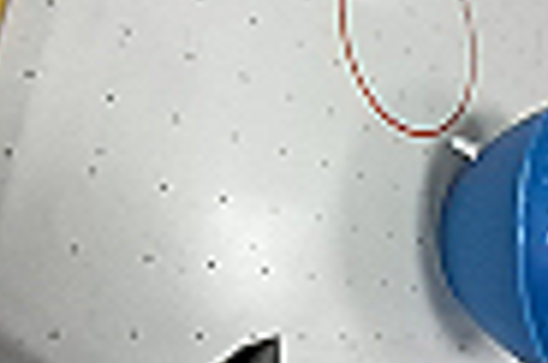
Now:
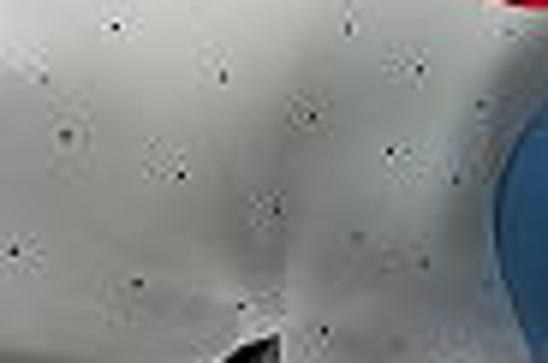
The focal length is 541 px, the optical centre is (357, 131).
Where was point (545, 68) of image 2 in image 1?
[445, 166]
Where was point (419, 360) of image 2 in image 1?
[421, 344]
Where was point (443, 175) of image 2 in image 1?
[414, 239]
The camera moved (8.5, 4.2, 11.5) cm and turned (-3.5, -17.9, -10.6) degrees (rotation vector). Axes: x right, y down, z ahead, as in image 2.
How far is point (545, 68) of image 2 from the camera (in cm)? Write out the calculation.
In image 1: (445, 166)
Lens distortion: small
Without the rotation = (445, 166) rotated by (3.5, 17.9, 10.6) degrees = (627, 169)
Shift in y = 169 - 68 = 101 px
Pixels from centre = 169 - 131 = 38 px
Depth = (focal length · move down - pixels from centre · move ahead) / shift = (541 · 4.2 - 38 · 11.5) / 101 = (2272.2 - 437) / 101 = 1835.2 / 101 = 18.2 cm
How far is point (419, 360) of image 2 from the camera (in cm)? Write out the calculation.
In image 1: (421, 344)
Lens distortion: small
Without the rotation = (421, 344) rotated by (3.5, 17.9, 10.6) degrees = (559, 346)
Shift in x = 559 - 419 = 140 px
Pixels from centre = 559 - 357 = 202 px
Depth = (focal length · move right - pixels from centre · move ahead) / shift = (541 · 8.5 - 202 · 11.5) / 140 = (4598.5 - 2323) / 140 = 2275.5 / 140 = 16.3 cm
